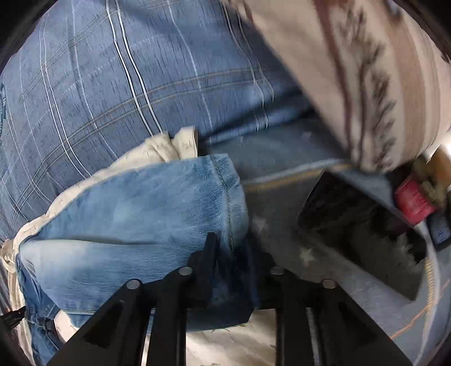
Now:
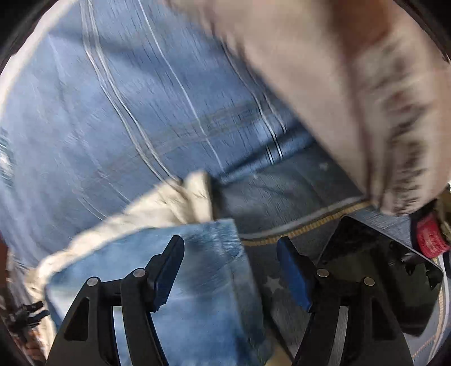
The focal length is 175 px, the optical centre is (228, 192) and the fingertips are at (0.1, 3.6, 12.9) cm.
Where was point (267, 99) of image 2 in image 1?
[260, 70]
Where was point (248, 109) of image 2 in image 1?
[243, 74]
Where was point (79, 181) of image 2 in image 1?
[70, 133]
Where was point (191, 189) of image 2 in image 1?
[180, 140]
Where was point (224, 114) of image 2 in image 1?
[221, 75]
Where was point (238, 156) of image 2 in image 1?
[228, 115]
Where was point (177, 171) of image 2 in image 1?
[168, 127]
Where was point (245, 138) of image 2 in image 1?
[237, 99]
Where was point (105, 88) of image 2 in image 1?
[117, 43]
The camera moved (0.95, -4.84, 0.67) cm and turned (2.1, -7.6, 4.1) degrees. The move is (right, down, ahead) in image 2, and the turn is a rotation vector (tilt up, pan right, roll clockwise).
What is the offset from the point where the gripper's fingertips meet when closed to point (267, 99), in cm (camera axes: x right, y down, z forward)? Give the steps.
Match in image 1: (260, 70)
Lens distortion: too large to triangulate
Depth by eye ≈ 17.0 cm
Right of the camera ≈ 4.3 cm
Down from the camera ≈ -10.4 cm
From the fingertips = (right, down, depth) − fingertips = (4.3, -10.4, 17.0) − (0.1, 3.6, 12.9) = (4.2, -14.0, 4.1) cm
Is that point where the fingertips would close? no
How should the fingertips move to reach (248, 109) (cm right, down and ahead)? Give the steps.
Match in image 1: (243, 74)
Lens distortion: too large to triangulate
Depth by eye ≈ 17.4 cm
Right of the camera ≈ 2.2 cm
Down from the camera ≈ -9.1 cm
From the fingertips = (right, down, depth) − fingertips = (2.2, -9.1, 17.4) − (0.1, 3.6, 12.9) = (2.1, -12.7, 4.5) cm
Is that point where the fingertips would close? no
